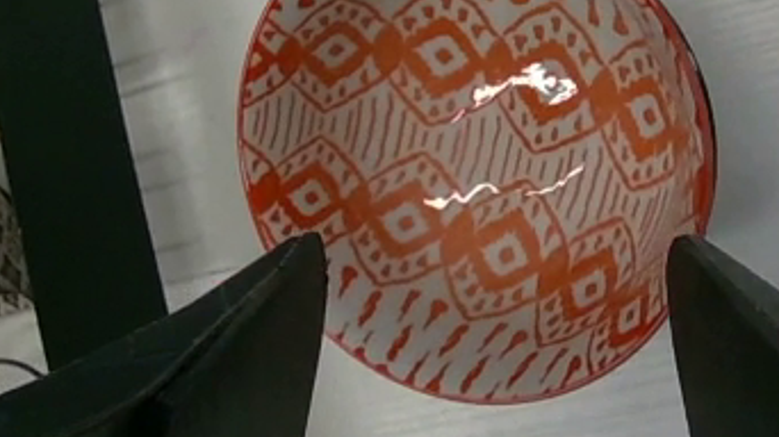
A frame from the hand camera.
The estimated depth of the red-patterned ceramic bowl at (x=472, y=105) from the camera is 24 centimetres.
